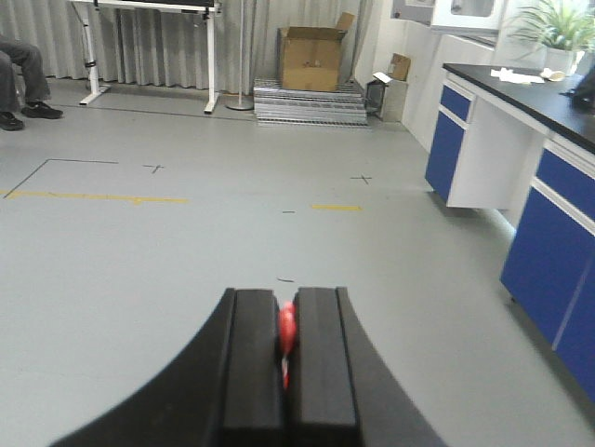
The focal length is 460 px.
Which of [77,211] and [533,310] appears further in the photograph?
[77,211]

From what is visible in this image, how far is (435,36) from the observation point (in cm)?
339.9

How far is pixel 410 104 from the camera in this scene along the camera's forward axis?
3.901 meters

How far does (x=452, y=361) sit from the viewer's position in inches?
60.24

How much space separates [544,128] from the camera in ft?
5.172

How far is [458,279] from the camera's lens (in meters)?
1.962

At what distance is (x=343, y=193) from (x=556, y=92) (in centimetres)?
114.5

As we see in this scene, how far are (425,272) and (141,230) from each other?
4.190ft

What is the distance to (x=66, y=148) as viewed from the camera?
9.604 feet

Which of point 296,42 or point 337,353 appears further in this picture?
point 296,42

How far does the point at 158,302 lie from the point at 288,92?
8.793 feet

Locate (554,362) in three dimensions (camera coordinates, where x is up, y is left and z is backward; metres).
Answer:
(-0.540, -0.903, -1.566)

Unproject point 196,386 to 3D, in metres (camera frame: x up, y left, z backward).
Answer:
(-0.032, 0.016, -0.080)

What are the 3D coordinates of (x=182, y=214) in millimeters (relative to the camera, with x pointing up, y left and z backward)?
(-58, 517, -2273)

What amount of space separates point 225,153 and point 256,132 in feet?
1.718

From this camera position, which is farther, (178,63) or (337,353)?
(178,63)

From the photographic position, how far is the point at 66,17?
13.764 ft

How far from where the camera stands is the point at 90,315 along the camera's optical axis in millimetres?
1590

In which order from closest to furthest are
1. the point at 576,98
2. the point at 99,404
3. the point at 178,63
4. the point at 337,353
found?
the point at 337,353 < the point at 99,404 < the point at 576,98 < the point at 178,63

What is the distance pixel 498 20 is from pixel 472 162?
78.1cm

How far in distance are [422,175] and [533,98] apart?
1214 mm

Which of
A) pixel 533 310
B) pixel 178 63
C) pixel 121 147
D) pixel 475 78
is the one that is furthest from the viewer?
pixel 178 63

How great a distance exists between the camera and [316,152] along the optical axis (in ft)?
10.622
